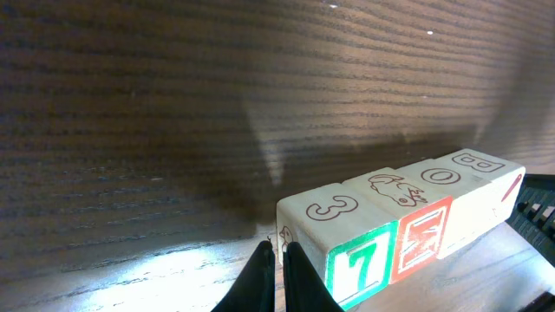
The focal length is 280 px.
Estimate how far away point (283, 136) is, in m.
0.096
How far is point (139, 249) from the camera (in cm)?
8.4
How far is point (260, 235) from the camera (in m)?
0.106
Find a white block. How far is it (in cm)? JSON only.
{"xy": [343, 230], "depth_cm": 8.6}
